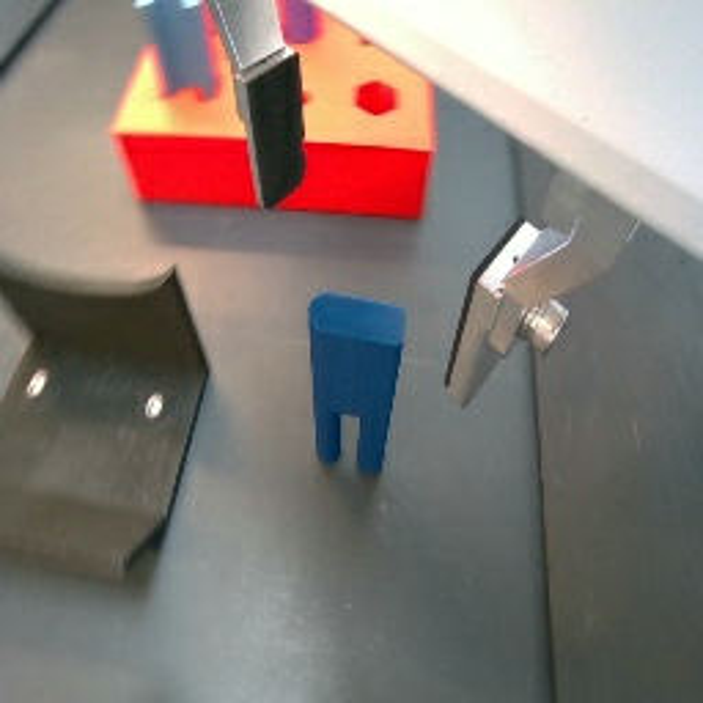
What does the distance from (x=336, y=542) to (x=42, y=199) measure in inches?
12.41

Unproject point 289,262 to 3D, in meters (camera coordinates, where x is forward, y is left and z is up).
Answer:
(0.318, 0.040, 0.050)

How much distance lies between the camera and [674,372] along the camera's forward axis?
20.9 centimetres

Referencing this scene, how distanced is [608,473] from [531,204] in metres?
0.173

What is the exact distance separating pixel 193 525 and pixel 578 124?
0.230 metres

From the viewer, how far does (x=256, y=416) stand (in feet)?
0.871

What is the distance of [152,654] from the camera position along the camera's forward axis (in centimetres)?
21.0

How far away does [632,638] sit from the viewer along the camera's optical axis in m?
0.184

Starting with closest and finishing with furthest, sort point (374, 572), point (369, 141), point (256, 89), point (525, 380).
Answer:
point (256, 89) → point (374, 572) → point (525, 380) → point (369, 141)

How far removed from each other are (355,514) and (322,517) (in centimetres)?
1.8

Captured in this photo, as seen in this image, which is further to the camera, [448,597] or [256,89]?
[448,597]

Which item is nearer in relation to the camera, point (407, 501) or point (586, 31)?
point (586, 31)

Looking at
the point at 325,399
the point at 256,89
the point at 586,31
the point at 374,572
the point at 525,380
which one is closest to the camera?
the point at 586,31

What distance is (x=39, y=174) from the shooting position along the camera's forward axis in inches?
14.06

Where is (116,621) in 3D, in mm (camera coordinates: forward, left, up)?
(216, 116, -104)

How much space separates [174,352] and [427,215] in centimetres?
20.5

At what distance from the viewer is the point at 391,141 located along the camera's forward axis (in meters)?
0.300

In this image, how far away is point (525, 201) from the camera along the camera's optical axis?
333mm

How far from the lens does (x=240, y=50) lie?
127 millimetres

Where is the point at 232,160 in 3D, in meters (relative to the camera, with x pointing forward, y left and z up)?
(0.313, 0.082, 0.105)

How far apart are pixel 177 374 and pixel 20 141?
25.7cm

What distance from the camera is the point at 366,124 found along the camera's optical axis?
0.307 m
